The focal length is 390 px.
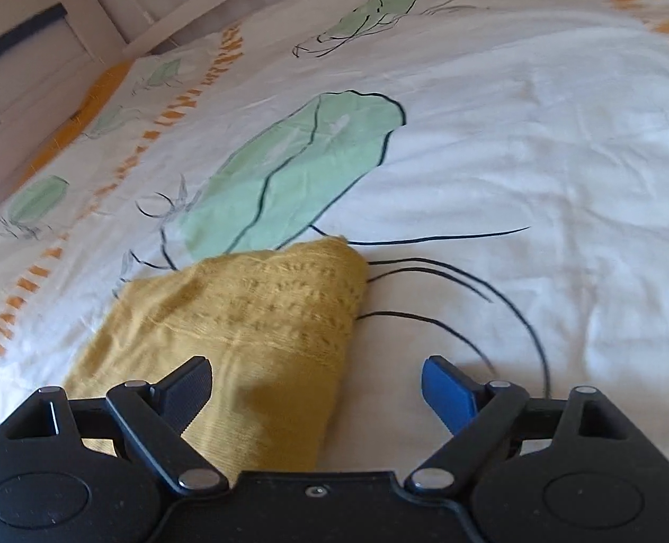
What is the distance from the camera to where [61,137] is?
0.873 m

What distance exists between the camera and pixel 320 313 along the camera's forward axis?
0.172 m

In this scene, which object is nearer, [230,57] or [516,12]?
[516,12]

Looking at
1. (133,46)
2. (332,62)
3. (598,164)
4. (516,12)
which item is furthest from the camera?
(133,46)

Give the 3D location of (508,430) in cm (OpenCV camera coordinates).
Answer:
(3.6, 3.3, 7.2)

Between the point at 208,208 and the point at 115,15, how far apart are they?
4.073ft

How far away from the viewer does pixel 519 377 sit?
132 mm

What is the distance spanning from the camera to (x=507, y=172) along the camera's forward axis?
8.13 inches

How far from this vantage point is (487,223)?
7.46 inches

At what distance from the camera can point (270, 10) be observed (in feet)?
2.809

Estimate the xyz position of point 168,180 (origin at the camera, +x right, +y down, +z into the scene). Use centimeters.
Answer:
(-21.7, -12.1, 47.9)

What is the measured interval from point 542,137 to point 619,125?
5.6 centimetres

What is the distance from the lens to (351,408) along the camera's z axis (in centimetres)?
15.6

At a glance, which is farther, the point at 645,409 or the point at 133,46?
the point at 133,46

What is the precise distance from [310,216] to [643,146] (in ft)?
0.735

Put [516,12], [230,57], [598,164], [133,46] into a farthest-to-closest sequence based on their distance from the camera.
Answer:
[133,46] > [230,57] > [516,12] > [598,164]

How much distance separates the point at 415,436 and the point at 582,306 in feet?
0.278

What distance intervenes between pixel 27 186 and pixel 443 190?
0.861 m

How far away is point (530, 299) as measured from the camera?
0.152 meters

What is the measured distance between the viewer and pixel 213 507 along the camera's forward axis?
1.97 inches

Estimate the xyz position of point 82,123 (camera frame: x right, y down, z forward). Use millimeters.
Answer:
(-705, -421, 895)

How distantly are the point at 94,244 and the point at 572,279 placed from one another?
513 mm

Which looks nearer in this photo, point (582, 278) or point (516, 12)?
point (582, 278)
